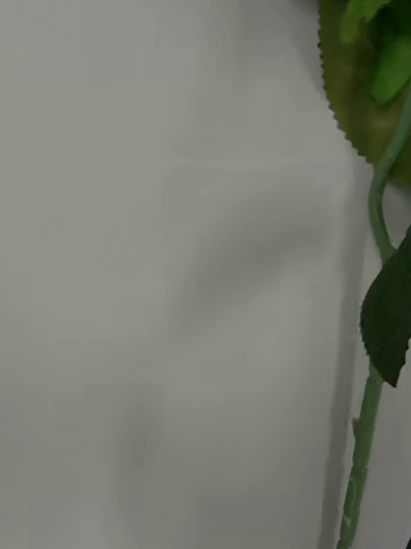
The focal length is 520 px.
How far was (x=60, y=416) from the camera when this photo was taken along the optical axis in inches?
7.51

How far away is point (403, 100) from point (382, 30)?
0.072ft

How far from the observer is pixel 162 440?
19.3 cm

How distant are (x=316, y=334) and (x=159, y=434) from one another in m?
0.070

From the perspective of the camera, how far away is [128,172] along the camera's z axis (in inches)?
7.01

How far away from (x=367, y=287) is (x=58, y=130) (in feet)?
0.397

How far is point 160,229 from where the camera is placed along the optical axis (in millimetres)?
181

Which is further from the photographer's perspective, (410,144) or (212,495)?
(212,495)

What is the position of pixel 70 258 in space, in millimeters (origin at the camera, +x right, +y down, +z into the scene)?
(-49, -6, 182)

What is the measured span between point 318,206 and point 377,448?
95mm

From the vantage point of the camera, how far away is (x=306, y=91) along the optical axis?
0.577ft

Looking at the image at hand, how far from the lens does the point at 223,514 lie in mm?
199

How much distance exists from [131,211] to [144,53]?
2.06 inches

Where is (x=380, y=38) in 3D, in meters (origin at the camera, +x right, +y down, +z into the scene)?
(0.054, -0.073, 0.166)

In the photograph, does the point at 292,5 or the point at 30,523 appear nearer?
the point at 292,5

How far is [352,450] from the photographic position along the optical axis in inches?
7.69

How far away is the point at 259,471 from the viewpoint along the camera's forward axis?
0.196 m

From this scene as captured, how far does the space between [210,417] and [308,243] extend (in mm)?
74

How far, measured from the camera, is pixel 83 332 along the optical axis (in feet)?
0.611

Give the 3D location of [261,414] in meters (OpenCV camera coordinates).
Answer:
(0.021, 0.053, 0.193)
